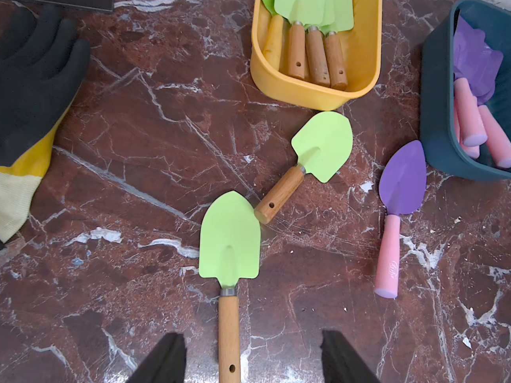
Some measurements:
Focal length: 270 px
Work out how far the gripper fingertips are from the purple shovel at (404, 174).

36.9 cm

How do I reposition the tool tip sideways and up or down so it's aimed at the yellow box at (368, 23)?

15.7 cm to the right and 12.1 cm up

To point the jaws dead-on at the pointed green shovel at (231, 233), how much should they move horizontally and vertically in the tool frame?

2.5 cm to the left and 9.3 cm down

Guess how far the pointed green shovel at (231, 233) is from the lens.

31.7 cm

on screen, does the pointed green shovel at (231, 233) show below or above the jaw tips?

above

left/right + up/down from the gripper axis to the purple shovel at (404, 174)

22.0 cm to the right and 5.9 cm down

